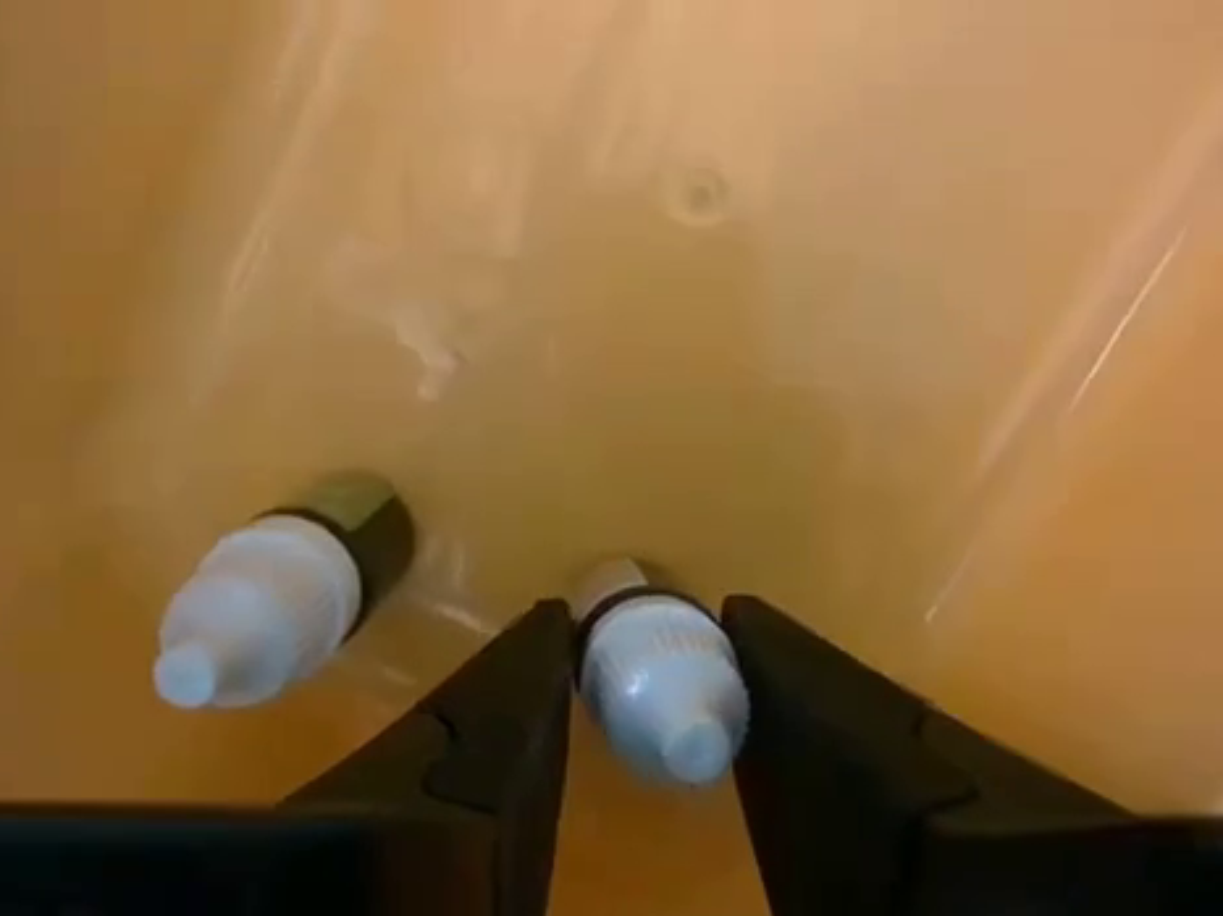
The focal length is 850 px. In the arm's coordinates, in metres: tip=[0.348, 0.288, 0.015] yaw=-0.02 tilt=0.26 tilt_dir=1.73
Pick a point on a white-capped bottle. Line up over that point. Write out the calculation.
White-capped bottle: at (660, 694)
Where the gripper would land: (650, 628)
Error right in the image ≈ 0.000 m
Error up in the image ≈ 0.000 m
Image right, in the arm's axes = (cos(yaw), sin(yaw)) = (cos(-0.02), sin(-0.02)) = (1.000, -0.020)
Image up, in the arm's axes = (-sin(yaw), cos(yaw)) = (0.020, 1.000)
Move = error right × image right + error up × image up = 0.000 × (1.000, -0.020) + 0.000 × (0.020, 1.000) = (0.000, 0.000) m
Goal = tip + move = (0.348, 0.288) + (0.000, 0.000) = (0.348, 0.288) m
Length of the move = √(0.000² + 0.000²) = 0.000 m
Lined up to begin with (within 0.02 m)? 0.000 < 0.02, so yes
